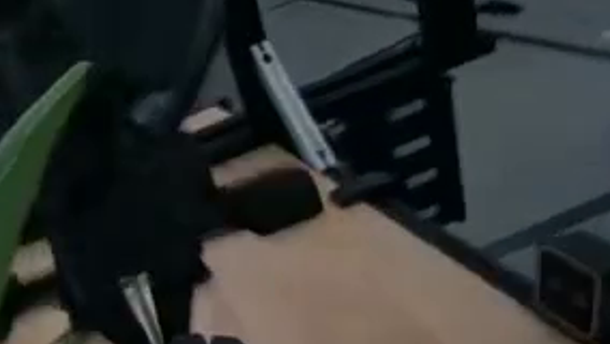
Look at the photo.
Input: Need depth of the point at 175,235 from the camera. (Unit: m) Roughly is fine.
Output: 0.27 meters or so.
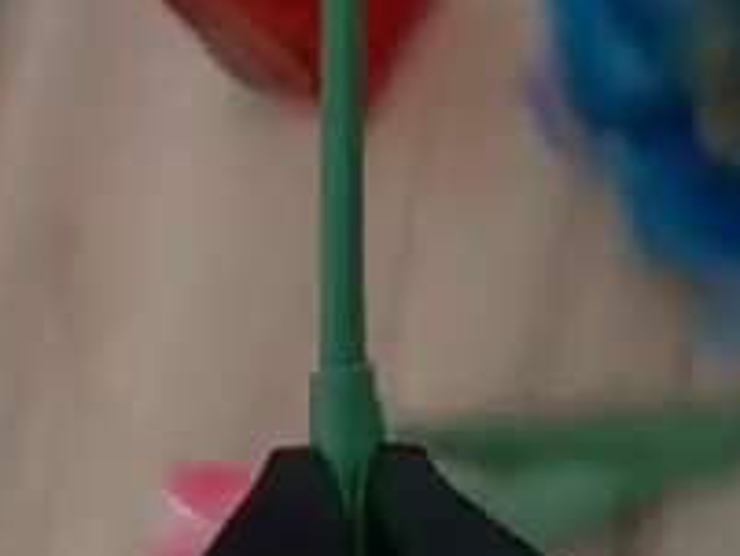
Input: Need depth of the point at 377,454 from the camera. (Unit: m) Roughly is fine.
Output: 0.10 meters or so.
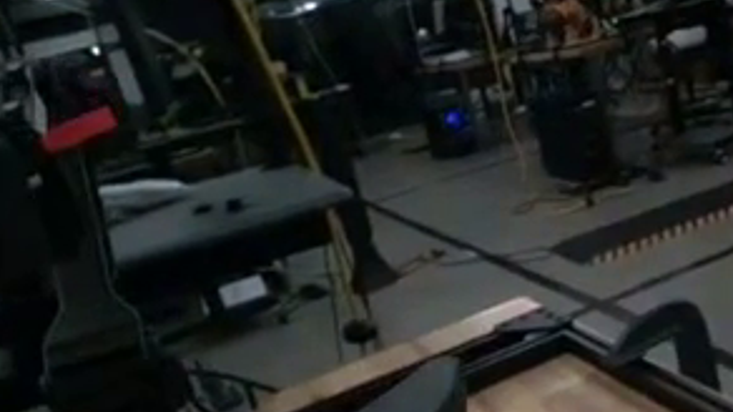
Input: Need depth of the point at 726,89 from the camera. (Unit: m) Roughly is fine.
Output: 4.79 meters or so.
